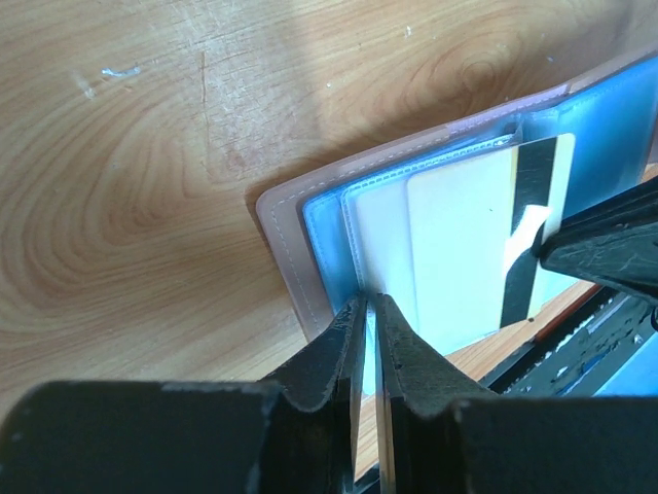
Looking at the point at (328, 72) and the point at (629, 196), the camera sits closer to the point at (328, 72).
Of the two, the point at (643, 130) and the point at (239, 70), the one nearest the camera is the point at (239, 70).
Of the point at (433, 319) and the point at (245, 196), the one nearer the lens is the point at (245, 196).
